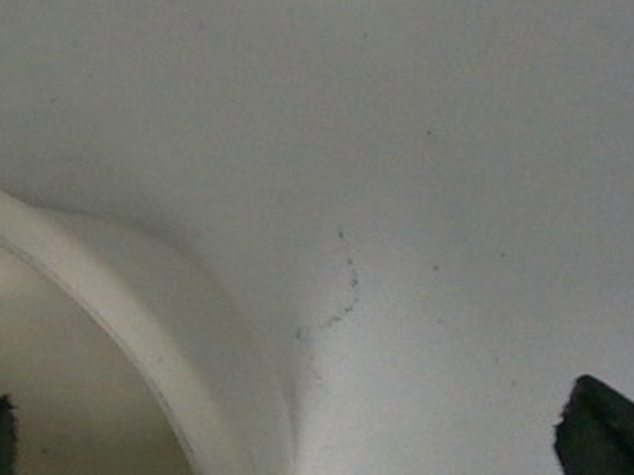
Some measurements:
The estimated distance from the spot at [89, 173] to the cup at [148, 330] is 0.092 metres.
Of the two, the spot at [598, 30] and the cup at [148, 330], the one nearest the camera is the cup at [148, 330].
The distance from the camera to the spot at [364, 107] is 0.170 metres.
